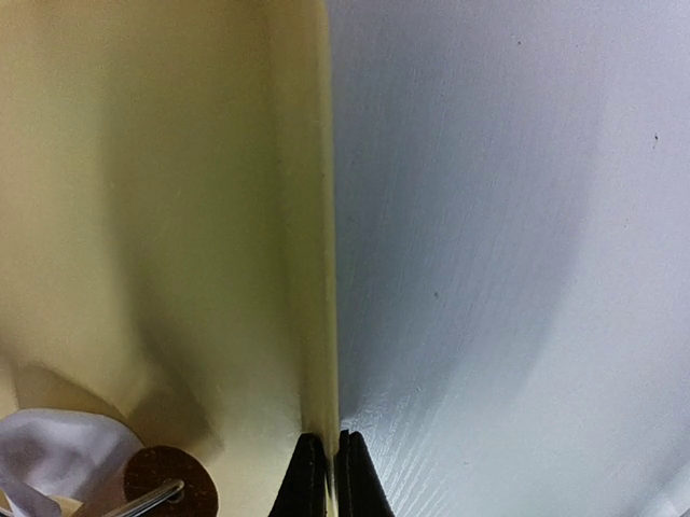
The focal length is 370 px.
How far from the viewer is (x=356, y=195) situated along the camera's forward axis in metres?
0.074

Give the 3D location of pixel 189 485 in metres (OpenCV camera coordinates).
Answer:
(-0.041, 0.063, 0.085)

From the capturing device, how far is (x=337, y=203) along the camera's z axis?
74mm

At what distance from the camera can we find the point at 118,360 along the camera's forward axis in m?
0.086

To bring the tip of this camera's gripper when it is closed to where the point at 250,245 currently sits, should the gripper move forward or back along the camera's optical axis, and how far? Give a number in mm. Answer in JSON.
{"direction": "back", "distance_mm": 17}

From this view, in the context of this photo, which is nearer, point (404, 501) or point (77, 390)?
point (77, 390)

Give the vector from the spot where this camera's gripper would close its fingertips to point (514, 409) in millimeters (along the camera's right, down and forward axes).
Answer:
(54, -4, 8)

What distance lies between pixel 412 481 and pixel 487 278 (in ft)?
0.270

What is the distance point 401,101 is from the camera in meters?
0.066

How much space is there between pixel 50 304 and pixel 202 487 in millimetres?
65

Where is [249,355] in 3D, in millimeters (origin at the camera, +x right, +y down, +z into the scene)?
(-21, 24, 87)

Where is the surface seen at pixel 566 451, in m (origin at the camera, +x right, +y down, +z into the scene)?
(0.092, 0.078, 0.116)

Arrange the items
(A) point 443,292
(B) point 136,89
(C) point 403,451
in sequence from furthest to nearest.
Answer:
(C) point 403,451
(A) point 443,292
(B) point 136,89

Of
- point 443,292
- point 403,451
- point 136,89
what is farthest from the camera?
point 403,451

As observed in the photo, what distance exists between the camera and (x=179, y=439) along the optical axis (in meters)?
0.096

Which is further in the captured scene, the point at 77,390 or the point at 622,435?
the point at 622,435

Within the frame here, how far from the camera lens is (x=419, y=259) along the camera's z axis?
0.261 feet

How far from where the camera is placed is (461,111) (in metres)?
0.067

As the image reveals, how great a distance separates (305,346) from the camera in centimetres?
8.6

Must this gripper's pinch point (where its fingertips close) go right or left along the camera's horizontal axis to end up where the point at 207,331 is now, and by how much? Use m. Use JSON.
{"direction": "left", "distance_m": 0.033}

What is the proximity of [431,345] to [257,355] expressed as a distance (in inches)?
1.70

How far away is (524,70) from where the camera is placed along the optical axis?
6.4 centimetres

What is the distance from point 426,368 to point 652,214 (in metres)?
0.078

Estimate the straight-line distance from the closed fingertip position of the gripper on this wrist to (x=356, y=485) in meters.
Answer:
0.025

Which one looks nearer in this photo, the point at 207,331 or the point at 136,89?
the point at 136,89

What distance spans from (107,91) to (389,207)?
0.065 metres

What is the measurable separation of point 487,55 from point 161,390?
0.113m
